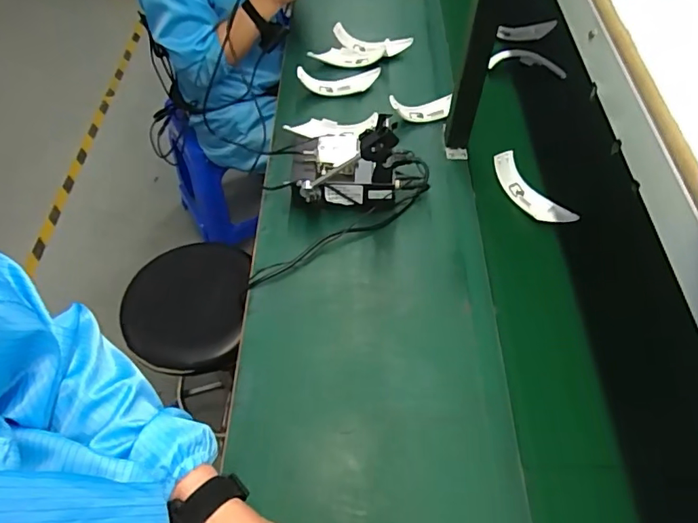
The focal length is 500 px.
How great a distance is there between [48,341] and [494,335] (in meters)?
0.59

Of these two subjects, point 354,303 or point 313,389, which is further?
point 354,303

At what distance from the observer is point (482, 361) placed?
723 mm

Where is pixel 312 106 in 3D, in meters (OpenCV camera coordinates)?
(-0.077, -0.329, 1.057)

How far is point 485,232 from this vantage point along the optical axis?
945 mm

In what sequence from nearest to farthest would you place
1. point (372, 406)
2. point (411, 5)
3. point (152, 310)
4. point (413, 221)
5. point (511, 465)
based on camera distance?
point (511, 465), point (372, 406), point (413, 221), point (152, 310), point (411, 5)

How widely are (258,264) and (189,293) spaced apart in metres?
0.32

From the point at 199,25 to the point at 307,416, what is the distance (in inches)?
32.42

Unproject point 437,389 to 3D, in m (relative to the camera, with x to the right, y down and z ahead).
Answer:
(0.125, 0.179, 0.701)

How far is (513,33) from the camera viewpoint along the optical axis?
4.130ft

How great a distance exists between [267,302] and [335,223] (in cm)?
19.1

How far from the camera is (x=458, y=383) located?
70.4 cm

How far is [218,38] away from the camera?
108.6 cm

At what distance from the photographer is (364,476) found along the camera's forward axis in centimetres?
63.8

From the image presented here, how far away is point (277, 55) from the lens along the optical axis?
1.21 m

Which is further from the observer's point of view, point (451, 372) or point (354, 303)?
point (354, 303)

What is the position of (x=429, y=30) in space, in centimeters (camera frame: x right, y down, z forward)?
(22.3, -63.9, 138.3)

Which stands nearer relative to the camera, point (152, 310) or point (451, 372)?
point (451, 372)

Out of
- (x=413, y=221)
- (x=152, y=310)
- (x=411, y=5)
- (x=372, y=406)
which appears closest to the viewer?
(x=372, y=406)

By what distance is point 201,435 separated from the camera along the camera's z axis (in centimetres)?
38.7

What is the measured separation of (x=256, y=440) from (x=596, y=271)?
0.60 m

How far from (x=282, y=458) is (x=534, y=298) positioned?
0.51m

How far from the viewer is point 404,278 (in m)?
0.82
